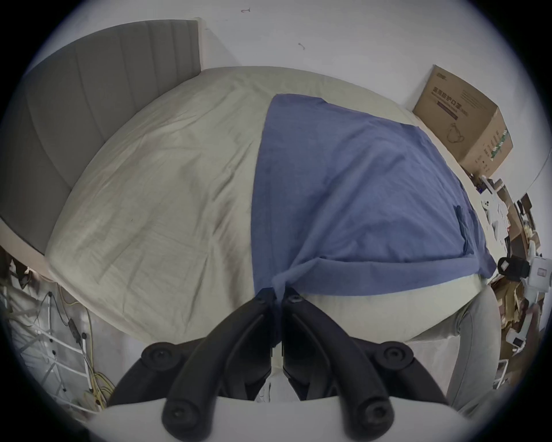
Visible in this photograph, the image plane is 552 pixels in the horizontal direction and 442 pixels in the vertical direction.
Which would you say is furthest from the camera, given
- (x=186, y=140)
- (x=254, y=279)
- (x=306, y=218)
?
(x=186, y=140)

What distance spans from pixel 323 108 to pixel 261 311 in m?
0.414

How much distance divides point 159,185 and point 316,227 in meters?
0.197

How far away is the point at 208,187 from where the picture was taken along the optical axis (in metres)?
0.178

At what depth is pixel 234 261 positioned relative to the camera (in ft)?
0.459

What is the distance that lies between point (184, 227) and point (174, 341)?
4.33 inches

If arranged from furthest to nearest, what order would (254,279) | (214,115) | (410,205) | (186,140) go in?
(214,115) > (186,140) > (410,205) > (254,279)

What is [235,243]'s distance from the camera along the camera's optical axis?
0.149 meters

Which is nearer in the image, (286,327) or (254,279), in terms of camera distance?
(286,327)

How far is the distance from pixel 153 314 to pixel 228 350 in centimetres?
11.1

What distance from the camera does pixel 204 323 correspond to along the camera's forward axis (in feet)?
0.362

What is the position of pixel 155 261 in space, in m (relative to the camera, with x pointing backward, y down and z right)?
(-0.129, 0.038, -0.117)

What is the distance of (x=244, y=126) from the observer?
25.2cm

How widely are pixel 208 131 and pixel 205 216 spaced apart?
175mm

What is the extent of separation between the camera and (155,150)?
8.19 inches

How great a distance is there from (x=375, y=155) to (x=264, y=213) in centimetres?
23.8

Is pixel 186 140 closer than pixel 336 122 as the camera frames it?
Yes

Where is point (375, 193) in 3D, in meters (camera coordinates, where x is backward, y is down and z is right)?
(-0.197, -0.039, 0.136)

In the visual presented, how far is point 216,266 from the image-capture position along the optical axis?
0.136 meters

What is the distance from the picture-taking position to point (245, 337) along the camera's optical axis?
0.060 m

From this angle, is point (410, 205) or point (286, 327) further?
point (410, 205)

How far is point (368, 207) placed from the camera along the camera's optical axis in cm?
18.5

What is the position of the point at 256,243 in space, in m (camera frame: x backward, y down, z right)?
(-0.151, 0.021, -0.018)
